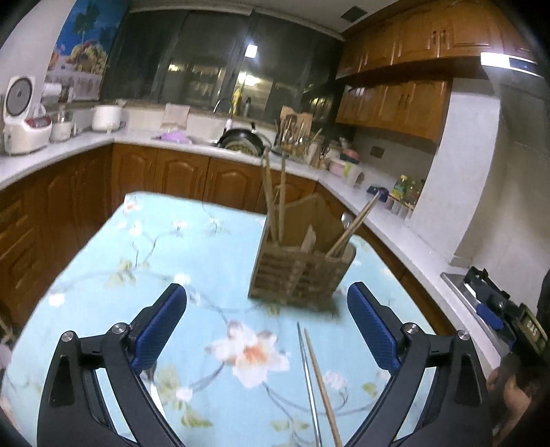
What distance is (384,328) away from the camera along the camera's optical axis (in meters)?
0.070

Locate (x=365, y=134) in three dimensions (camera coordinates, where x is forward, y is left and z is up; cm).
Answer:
(170.1, -94.9, 86.3)

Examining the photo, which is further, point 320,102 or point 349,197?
point 320,102

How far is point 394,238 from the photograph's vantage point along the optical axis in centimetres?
66.4

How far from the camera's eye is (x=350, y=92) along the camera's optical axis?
1503 millimetres

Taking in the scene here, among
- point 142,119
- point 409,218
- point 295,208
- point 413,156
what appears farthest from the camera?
point 142,119

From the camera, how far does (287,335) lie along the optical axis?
291 mm

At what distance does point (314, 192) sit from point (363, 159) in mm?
757

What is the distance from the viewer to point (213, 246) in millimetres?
448

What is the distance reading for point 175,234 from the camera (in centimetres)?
44.1

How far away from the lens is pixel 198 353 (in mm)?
226

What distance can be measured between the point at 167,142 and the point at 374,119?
4.529 ft

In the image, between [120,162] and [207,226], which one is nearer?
[207,226]

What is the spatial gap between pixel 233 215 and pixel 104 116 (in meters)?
1.444

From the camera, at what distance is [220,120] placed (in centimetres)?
157.2

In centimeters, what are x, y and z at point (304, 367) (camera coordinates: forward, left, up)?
(24.4, -5.5, -19.6)

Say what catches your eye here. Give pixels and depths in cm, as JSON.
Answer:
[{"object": "slatted brown wooden utensil holder", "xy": [299, 275], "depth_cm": 32.1}, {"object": "floral bench", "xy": [165, 254], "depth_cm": 37.5}]

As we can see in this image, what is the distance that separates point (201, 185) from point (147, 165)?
0.391 metres
